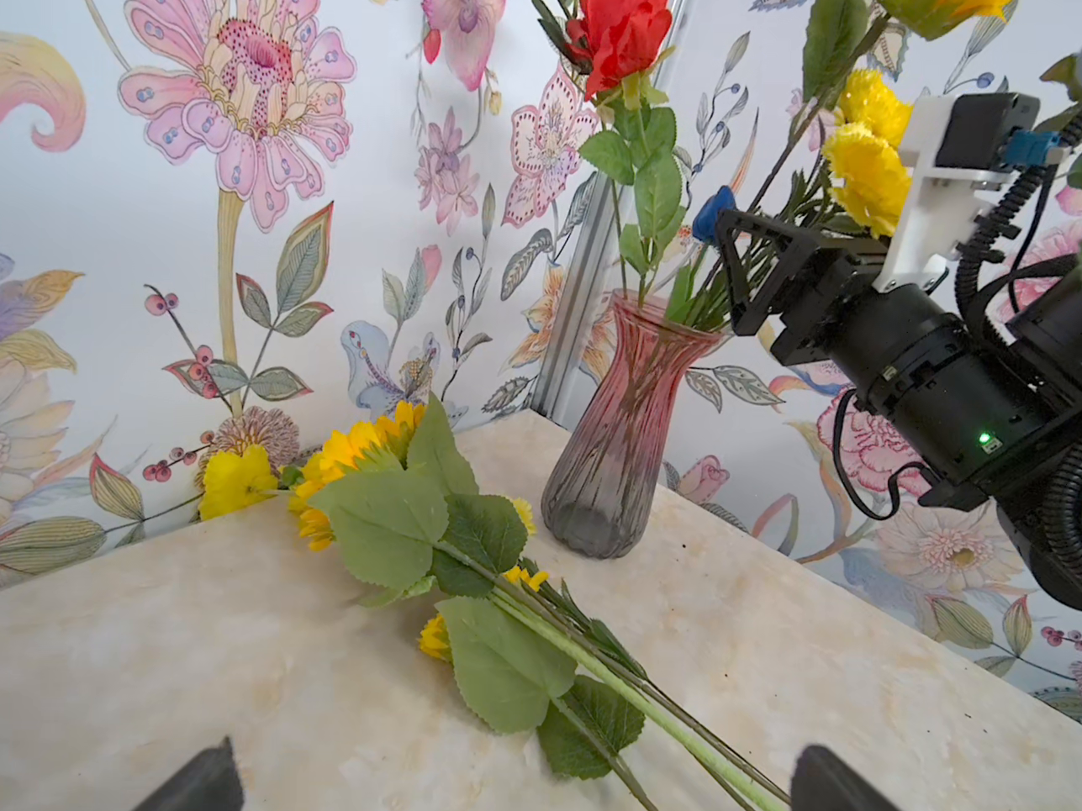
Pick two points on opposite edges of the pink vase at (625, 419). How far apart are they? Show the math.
Real size ≈ 20.9 cm
Edges: (570, 548), (667, 322)
Size in pixels = √((667 − 570)² + (548 − 322)²) = 246 px
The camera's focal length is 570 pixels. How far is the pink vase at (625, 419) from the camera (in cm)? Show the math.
Depth = focal length × real size ÷ size in pixels = 570 × 20.9 ÷ 246 = 48.4 cm
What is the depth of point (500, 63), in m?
0.504
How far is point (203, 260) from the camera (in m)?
0.369
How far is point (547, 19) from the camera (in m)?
0.388
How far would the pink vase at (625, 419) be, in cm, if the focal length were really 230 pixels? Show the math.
Depth = focal length × real size ÷ size in pixels = 230 × 20.9 ÷ 246 = 19.5 cm
